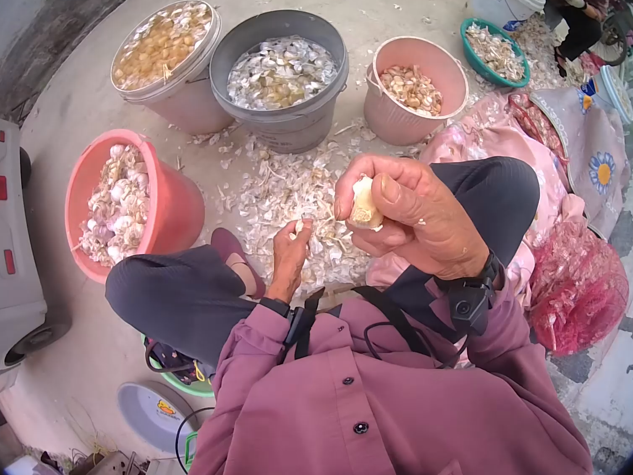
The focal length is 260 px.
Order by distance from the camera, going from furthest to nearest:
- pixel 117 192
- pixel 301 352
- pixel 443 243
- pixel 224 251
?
pixel 224 251 → pixel 117 192 → pixel 301 352 → pixel 443 243

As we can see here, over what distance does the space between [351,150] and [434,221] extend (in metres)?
0.632

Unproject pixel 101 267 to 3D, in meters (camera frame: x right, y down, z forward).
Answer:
(-0.522, 0.084, 0.465)

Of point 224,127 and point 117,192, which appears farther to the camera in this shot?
point 224,127

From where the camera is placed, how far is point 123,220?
0.438m

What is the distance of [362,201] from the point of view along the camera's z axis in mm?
150

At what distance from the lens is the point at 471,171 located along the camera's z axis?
0.316 meters

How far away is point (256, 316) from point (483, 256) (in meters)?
0.315

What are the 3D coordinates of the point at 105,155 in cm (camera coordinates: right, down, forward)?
(-51.5, -19.2, 45.2)

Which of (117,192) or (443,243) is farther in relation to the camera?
(117,192)

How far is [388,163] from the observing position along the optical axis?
164 mm

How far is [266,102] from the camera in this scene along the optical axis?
51.1 centimetres

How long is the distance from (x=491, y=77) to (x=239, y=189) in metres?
0.992

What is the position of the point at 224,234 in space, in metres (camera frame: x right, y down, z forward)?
(-0.268, -0.006, 0.728)

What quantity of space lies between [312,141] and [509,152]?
0.619 m

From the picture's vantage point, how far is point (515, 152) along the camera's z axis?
58.5cm

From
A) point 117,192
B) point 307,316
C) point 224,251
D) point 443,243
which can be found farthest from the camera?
point 224,251

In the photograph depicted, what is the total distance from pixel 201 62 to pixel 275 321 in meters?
0.530

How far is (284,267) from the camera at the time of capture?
0.411 m

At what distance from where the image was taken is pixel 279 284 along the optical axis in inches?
15.80

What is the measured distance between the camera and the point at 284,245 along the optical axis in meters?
0.432

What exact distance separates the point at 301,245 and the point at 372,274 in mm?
330
